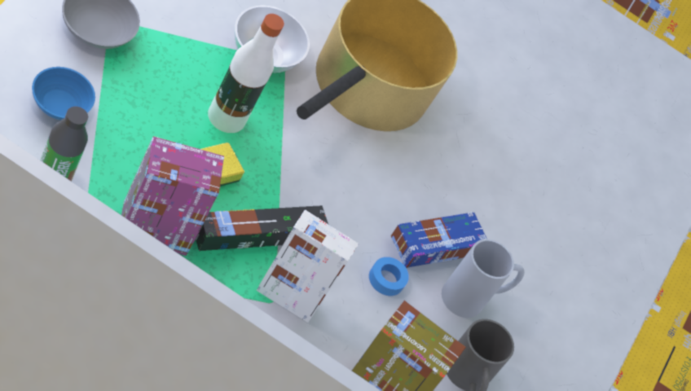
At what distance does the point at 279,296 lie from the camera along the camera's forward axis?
2500mm

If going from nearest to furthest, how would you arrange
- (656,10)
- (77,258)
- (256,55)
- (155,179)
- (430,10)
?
(77,258)
(155,179)
(256,55)
(430,10)
(656,10)

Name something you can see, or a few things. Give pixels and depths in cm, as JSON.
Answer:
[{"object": "mug", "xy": [480, 278], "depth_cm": 254.0}]

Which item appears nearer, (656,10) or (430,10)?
(430,10)

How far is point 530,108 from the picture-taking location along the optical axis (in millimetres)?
2916

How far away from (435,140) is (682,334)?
1.371 metres

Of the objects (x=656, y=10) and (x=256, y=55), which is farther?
(x=656, y=10)

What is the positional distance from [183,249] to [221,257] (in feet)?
0.203

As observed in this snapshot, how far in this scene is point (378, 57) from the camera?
285.5 cm

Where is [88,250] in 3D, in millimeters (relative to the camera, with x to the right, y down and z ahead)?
(-271, 58, 1851)

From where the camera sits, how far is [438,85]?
2.716m

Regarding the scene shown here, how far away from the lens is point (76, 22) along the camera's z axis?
8.768 ft

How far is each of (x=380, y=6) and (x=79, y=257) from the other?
42.39 inches

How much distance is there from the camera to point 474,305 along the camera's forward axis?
102.07 inches

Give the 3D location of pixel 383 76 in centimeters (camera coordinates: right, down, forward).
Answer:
(6.1, -19.2, 283.4)

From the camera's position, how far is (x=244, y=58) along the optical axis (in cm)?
254.5

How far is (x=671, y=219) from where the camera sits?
2.885 metres

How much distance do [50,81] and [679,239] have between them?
1.050m
